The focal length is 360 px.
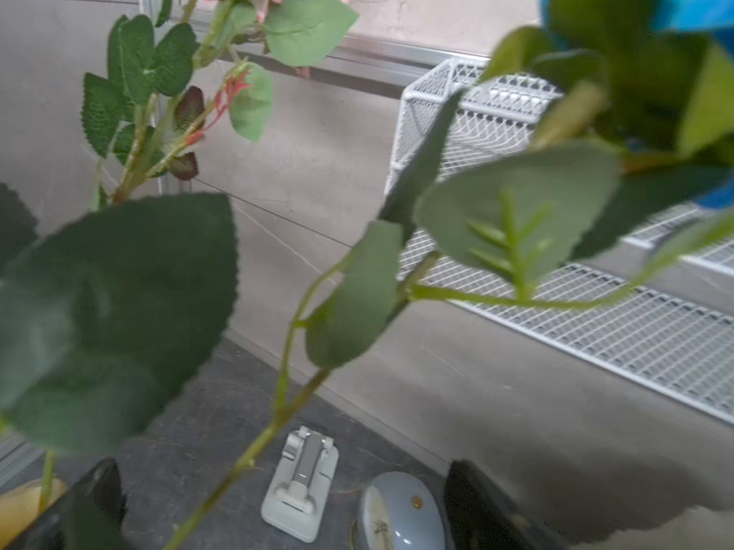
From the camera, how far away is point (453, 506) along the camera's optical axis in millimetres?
103

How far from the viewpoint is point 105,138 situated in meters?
0.150

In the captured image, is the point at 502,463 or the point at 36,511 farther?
the point at 502,463

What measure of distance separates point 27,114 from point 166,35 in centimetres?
29.0

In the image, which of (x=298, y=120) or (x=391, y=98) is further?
(x=298, y=120)

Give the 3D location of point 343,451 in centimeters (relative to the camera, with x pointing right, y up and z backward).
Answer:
(-3.5, -21.4, -47.6)

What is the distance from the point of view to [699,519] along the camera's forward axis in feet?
0.994

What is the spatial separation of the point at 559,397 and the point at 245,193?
1.393ft

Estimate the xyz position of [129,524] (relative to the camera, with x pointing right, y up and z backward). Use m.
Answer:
(-0.251, -0.249, -0.343)

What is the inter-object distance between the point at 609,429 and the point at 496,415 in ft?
0.327

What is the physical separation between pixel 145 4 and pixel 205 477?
1.710 feet

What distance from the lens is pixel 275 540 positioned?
377mm

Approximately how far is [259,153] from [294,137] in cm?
5.9

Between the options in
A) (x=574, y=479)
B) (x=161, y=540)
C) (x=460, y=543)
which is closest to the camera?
(x=460, y=543)

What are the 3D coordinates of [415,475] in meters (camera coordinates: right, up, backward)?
(0.056, -0.236, -0.483)

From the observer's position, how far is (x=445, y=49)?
1.064 ft

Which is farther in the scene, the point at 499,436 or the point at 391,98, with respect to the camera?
the point at 499,436

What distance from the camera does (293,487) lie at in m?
0.401

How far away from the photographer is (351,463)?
0.466m

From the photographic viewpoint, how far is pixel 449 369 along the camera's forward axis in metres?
0.459

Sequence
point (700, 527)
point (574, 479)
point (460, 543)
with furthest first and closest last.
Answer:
1. point (574, 479)
2. point (700, 527)
3. point (460, 543)

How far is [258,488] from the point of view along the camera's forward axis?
410 mm

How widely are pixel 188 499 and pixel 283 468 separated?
0.367ft
